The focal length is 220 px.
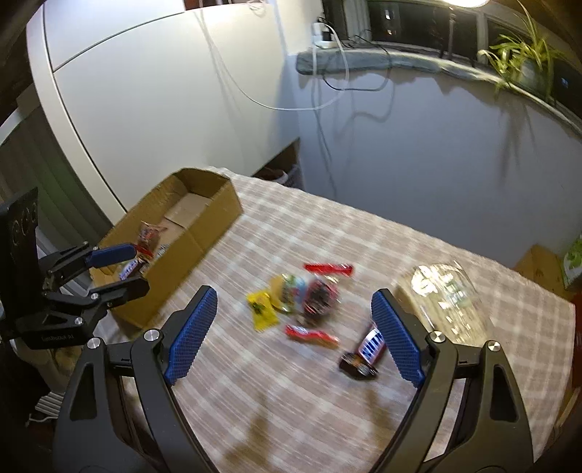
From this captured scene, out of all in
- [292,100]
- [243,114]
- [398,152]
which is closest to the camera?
[243,114]

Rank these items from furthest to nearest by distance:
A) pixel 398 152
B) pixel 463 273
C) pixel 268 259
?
pixel 398 152 > pixel 268 259 > pixel 463 273

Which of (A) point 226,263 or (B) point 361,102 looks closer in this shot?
(A) point 226,263

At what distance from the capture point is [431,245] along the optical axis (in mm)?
258

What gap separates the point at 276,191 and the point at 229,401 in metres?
0.319

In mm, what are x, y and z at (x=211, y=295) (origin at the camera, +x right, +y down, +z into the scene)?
(-41, 34, 106)

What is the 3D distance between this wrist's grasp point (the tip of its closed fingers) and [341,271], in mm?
119

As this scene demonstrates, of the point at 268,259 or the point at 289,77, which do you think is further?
the point at 289,77

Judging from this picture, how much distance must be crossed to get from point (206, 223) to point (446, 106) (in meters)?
0.614

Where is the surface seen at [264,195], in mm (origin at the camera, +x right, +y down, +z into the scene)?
(-47, -59, 378)

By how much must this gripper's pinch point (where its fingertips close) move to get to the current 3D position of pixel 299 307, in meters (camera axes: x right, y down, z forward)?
(0.006, 0.042, 0.089)

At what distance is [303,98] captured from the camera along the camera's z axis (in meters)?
0.658

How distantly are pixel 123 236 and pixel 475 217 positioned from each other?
3.070 feet

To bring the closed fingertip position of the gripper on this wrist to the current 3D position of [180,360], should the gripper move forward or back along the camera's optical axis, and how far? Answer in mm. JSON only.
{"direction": "back", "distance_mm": 63}

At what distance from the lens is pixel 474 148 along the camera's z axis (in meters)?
0.429

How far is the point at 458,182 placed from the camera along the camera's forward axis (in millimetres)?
531

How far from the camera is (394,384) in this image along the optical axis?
16.3cm

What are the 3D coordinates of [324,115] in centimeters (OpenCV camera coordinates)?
(10.7, -38.0, 67.0)

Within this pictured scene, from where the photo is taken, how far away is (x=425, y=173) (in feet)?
1.940

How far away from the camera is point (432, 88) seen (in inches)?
15.93

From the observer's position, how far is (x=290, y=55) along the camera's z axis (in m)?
0.558

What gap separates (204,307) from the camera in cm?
9.5

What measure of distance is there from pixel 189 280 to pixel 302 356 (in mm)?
185

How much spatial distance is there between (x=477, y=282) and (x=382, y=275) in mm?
134

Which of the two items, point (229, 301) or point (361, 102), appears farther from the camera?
point (361, 102)

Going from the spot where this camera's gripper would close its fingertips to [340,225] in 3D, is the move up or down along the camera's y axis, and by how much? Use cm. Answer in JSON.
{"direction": "up", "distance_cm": 4.3}

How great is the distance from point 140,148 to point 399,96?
0.643m
